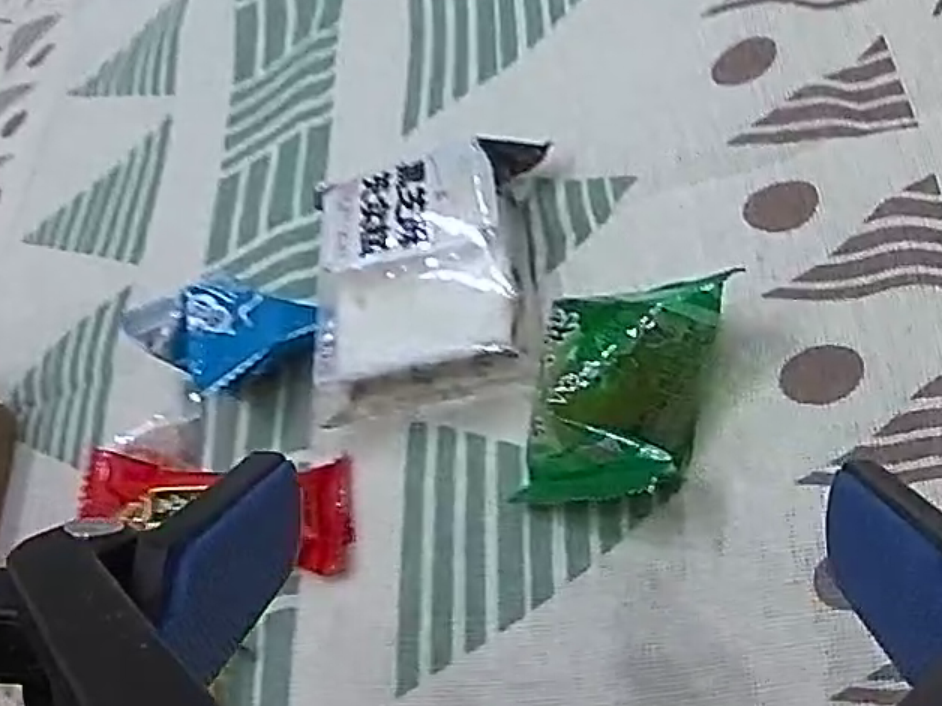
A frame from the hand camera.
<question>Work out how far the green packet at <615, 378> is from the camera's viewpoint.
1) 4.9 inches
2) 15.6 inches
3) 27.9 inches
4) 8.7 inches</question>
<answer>4) 8.7 inches</answer>
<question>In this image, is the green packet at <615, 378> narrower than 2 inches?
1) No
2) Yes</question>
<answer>2) Yes</answer>
